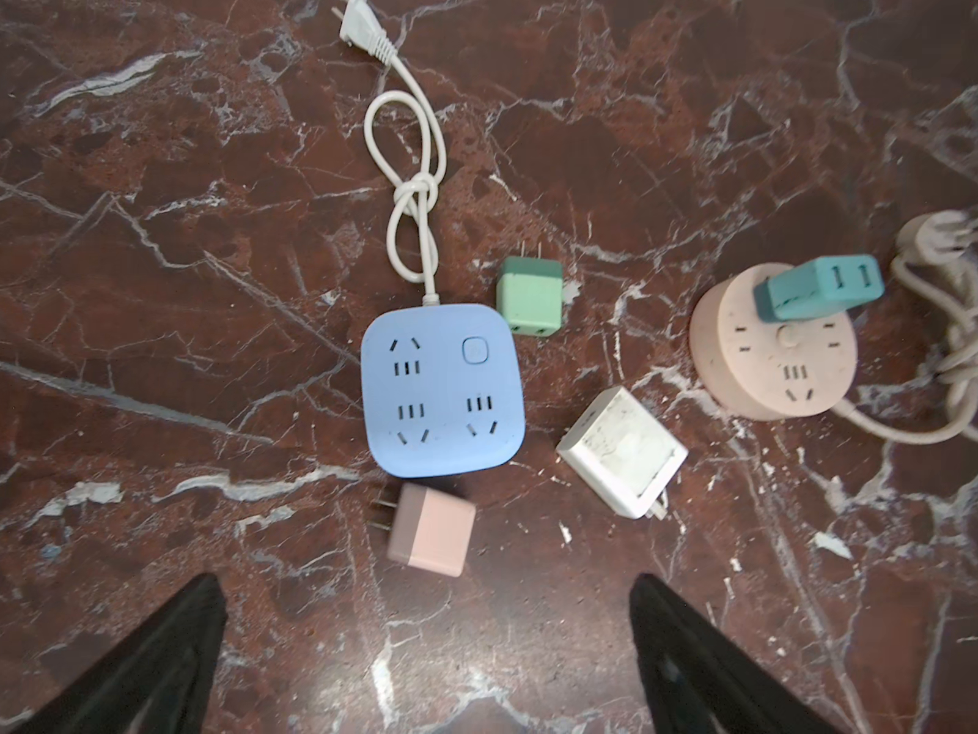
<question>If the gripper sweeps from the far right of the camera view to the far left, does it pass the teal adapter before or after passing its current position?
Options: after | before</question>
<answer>before</answer>
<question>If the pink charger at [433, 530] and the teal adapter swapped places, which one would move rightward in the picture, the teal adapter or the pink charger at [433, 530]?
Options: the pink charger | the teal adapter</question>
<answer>the pink charger</answer>
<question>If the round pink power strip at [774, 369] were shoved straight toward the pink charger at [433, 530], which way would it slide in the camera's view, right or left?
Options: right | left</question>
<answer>left</answer>
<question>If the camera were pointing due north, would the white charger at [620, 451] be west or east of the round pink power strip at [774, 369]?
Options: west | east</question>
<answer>west</answer>
